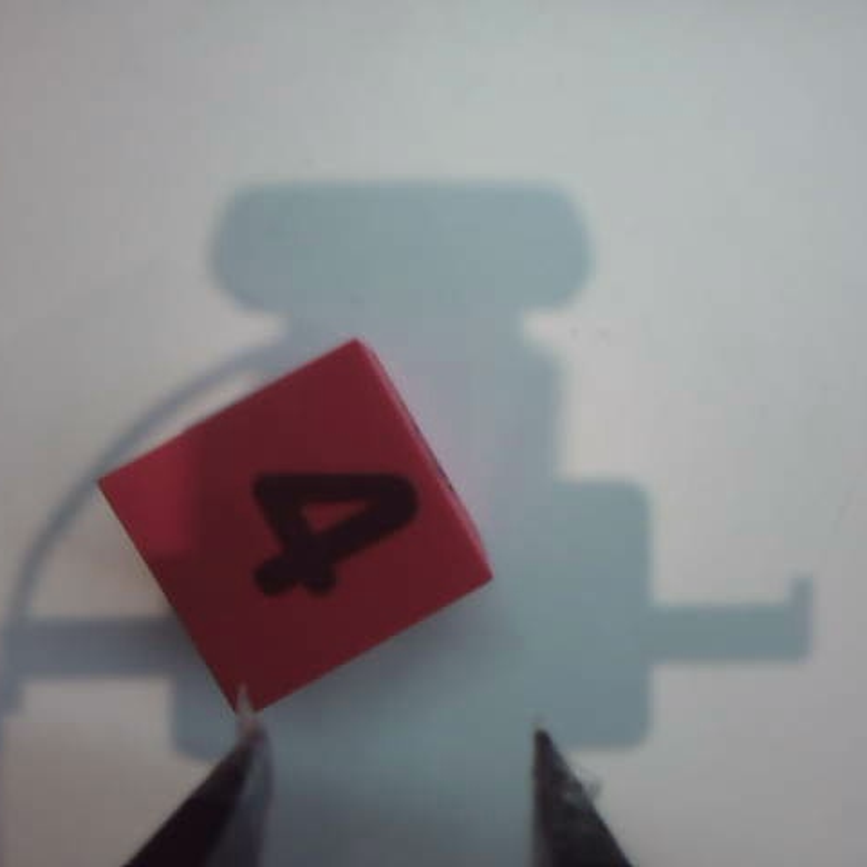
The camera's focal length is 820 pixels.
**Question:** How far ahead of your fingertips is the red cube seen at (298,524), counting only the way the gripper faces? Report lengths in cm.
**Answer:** 5.1

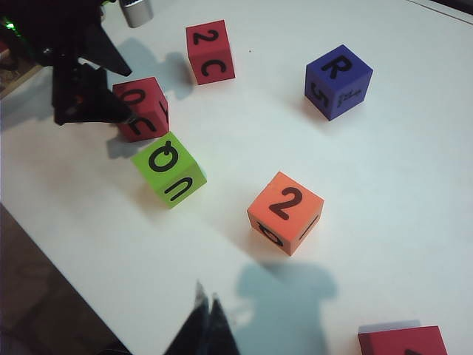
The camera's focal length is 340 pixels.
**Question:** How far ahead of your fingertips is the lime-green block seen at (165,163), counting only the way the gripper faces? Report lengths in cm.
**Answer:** 23.5

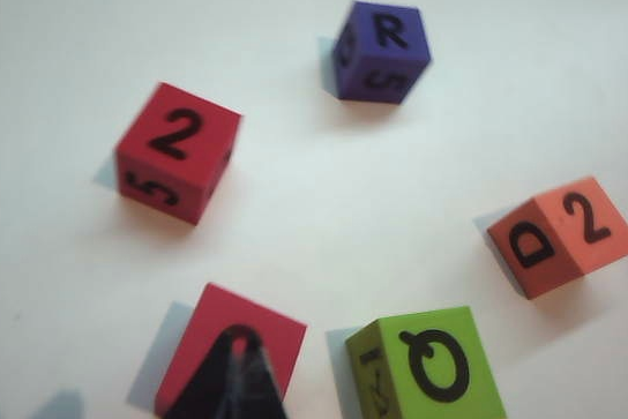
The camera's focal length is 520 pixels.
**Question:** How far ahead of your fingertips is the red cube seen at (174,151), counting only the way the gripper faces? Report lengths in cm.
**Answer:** 17.0

